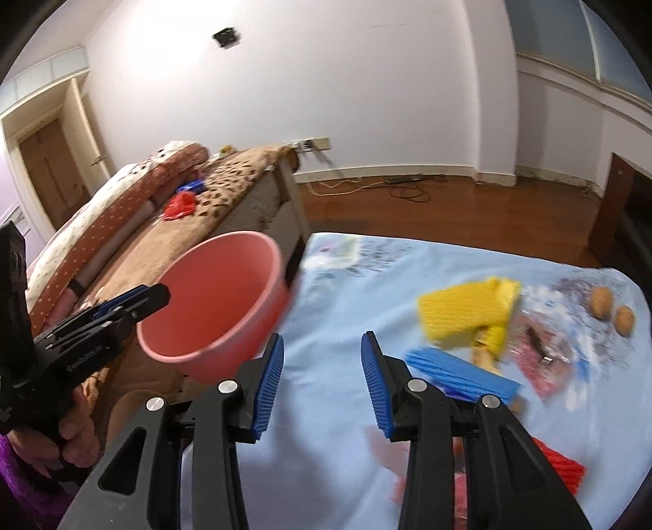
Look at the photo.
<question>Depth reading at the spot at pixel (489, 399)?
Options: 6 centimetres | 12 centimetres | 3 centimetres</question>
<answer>6 centimetres</answer>
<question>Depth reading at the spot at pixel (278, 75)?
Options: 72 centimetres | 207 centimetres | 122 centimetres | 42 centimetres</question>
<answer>122 centimetres</answer>
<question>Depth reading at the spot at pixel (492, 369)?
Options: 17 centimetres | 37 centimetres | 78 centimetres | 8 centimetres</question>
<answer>17 centimetres</answer>
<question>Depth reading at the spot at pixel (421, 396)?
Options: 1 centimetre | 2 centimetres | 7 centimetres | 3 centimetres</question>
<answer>7 centimetres</answer>
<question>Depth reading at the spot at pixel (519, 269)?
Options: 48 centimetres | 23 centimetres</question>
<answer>23 centimetres</answer>
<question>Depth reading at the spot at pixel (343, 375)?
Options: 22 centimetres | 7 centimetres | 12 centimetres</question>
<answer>22 centimetres</answer>
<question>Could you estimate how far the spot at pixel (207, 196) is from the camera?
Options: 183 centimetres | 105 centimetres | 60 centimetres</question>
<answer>60 centimetres</answer>
